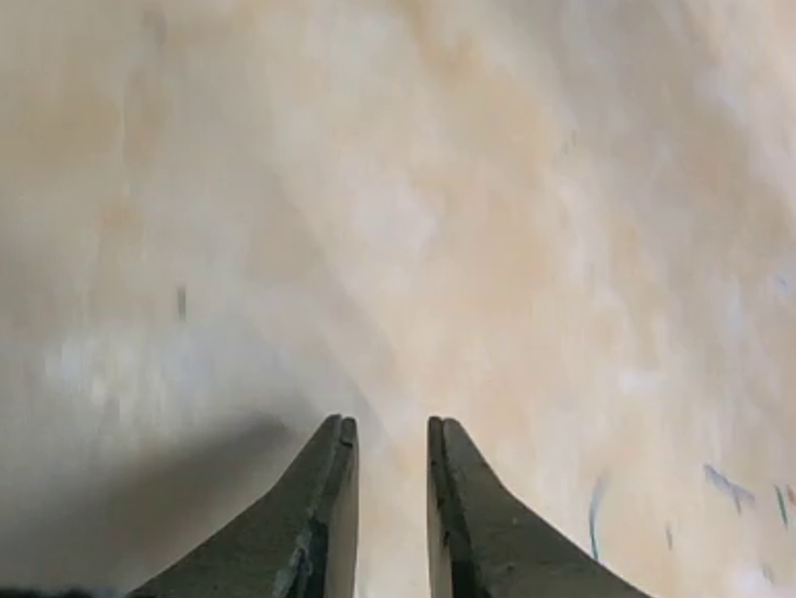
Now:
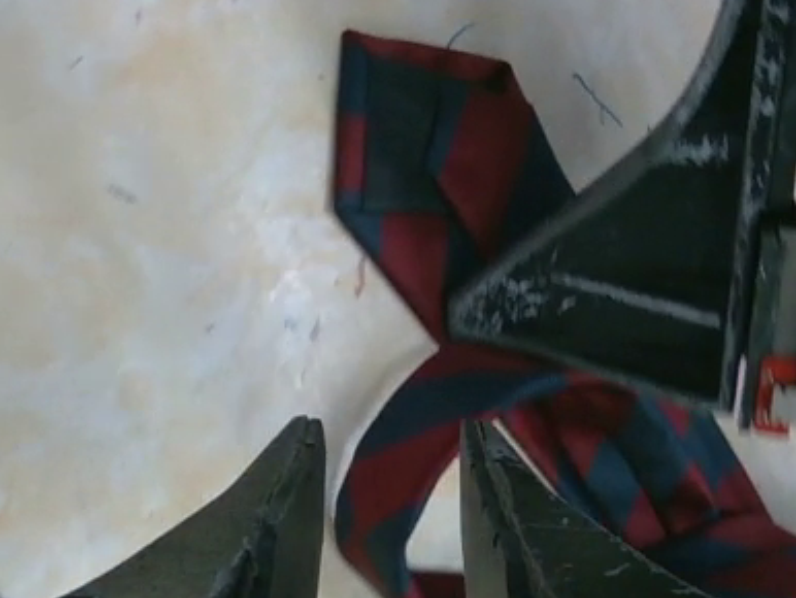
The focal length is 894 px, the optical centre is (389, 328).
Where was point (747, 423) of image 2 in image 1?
moved
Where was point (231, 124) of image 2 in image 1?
out of view
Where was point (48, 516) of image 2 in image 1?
out of view
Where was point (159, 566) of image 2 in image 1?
on the gripper
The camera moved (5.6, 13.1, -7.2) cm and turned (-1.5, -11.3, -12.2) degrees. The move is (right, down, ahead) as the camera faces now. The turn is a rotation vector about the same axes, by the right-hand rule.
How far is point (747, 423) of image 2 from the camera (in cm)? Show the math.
In image 1: it moved, so can't triangulate
Depth by eye ≈ 20.0 cm
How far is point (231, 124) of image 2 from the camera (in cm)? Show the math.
In image 1: out of view, so can't triangulate
Depth by eye ≈ 23.1 cm
